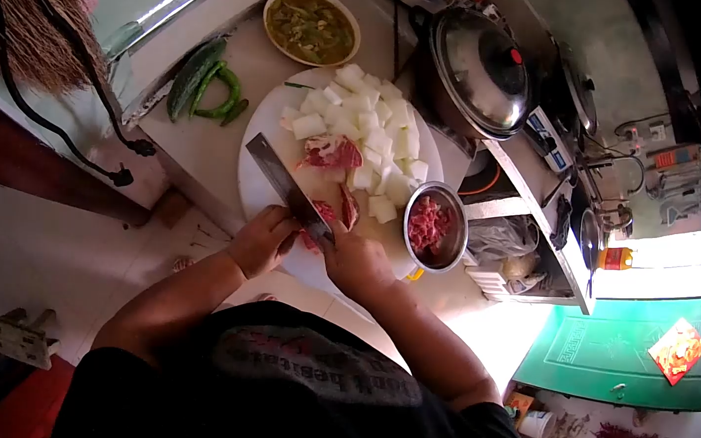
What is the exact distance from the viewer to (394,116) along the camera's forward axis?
531 millimetres

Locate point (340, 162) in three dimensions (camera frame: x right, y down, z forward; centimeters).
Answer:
(-1.5, -8.8, 46.8)

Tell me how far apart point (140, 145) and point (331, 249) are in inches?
13.47

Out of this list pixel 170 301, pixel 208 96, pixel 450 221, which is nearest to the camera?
pixel 170 301

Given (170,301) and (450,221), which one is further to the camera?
(450,221)

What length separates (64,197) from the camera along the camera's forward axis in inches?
21.85

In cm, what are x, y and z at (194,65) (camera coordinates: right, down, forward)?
(-24.0, -23.9, 38.3)

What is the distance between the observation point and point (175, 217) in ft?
3.338

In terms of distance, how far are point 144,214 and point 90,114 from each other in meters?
0.773

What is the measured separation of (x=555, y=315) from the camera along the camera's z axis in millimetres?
2002

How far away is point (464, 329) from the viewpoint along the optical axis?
1.753 metres

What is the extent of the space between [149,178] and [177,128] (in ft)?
1.476

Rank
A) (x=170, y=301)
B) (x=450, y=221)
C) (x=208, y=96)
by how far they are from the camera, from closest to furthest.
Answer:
(x=170, y=301) → (x=208, y=96) → (x=450, y=221)

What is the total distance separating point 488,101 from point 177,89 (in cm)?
63.4

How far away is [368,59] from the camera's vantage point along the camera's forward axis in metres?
0.551

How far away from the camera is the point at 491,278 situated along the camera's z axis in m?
1.524

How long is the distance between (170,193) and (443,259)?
3.181ft

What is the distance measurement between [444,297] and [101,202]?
1755mm

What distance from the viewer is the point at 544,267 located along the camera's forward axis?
4.600 ft

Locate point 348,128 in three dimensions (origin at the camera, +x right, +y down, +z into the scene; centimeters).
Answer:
(-0.3, -15.0, 48.8)

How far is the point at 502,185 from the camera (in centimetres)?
105.6
